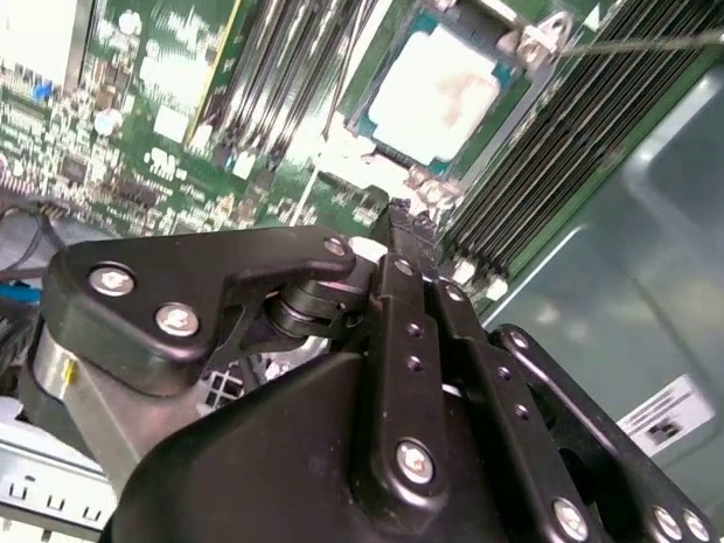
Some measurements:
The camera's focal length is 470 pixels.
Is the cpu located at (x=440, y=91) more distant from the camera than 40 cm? nope
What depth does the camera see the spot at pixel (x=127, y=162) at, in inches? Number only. 8.6
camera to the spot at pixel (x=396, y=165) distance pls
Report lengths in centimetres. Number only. 20.9
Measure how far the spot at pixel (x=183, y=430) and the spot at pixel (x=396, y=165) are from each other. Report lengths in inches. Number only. 6.6
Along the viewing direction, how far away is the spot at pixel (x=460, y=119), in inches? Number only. 7.6
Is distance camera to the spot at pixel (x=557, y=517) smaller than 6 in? yep
